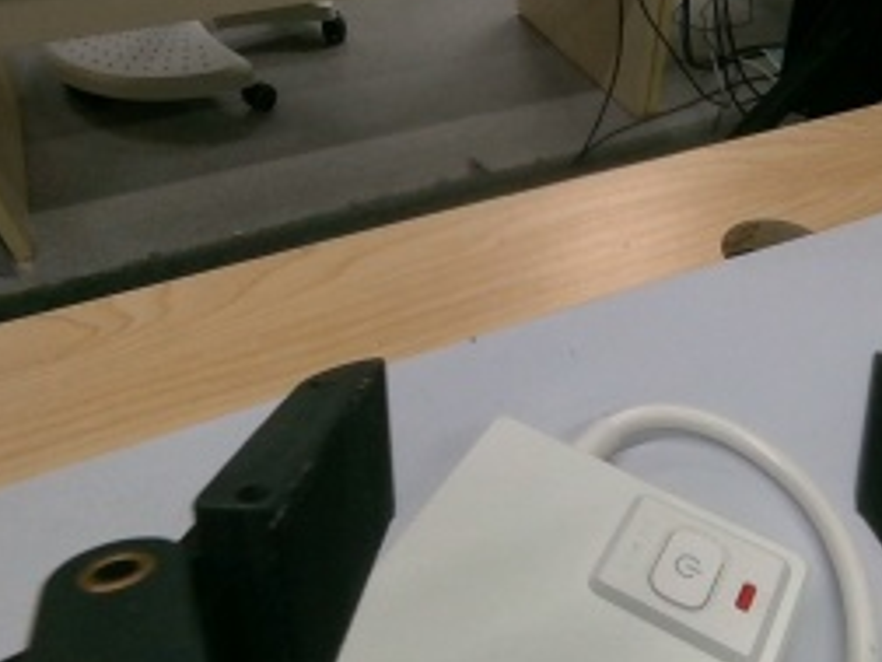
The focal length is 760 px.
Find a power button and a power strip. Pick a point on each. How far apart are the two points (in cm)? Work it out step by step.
Power button: at (687, 569), depth ≈ 16.7 cm
Power strip: at (565, 653), depth ≈ 15.6 cm
Difference across the image ≈ 3.1 cm
Depth difference = 16.7 - 15.6 = 1.1 cm
Distance = sqrt(difference across the image^2 + depth difference^2) = sqrt(3.1^2 + 1.1^2) = 3.3 cm
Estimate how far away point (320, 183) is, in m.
1.41
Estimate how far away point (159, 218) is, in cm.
132.5
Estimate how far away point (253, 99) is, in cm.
156.6
